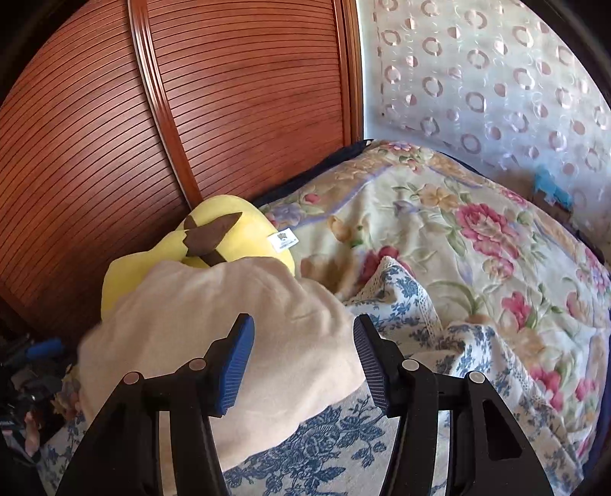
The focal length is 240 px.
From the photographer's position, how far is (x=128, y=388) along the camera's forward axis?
57mm

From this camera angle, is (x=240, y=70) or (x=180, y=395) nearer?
(x=180, y=395)

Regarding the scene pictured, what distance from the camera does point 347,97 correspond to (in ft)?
2.462

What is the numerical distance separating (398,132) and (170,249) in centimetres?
171.3

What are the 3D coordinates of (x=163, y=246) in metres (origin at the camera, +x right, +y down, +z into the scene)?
(-0.219, -0.024, 0.330)

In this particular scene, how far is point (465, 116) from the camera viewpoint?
1.009 metres

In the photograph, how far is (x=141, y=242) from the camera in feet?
1.704

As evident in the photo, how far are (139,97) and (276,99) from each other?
0.386 meters

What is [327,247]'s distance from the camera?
22.01 inches

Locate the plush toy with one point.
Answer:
(228, 225)

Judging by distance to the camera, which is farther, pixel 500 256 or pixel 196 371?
pixel 500 256

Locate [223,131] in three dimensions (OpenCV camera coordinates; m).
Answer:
(-0.205, -0.337, 0.527)

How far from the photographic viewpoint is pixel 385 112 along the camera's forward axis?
4.649ft

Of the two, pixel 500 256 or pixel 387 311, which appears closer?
pixel 387 311

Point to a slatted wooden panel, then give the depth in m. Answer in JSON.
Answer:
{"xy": [228, 95], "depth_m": 0.476}

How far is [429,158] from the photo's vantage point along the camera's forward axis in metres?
0.832

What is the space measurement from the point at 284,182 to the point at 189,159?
34.5 centimetres

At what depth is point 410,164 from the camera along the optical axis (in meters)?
0.805

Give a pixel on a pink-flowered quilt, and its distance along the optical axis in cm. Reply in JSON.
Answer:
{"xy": [477, 237], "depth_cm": 56.2}

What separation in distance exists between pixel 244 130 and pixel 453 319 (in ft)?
2.257
